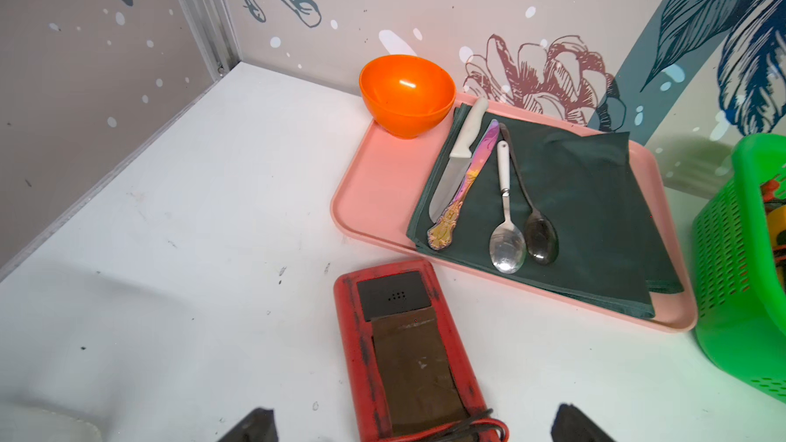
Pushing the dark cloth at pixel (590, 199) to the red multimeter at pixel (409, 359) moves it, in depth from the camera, closer
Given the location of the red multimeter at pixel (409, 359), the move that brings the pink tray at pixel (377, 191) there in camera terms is 1.5 inches to the right, 5.3 inches down and 4.8 inches back.
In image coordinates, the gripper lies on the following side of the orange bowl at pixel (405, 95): right.
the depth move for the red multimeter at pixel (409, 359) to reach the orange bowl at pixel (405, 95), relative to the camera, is farther
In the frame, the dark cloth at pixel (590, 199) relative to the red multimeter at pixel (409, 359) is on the right.
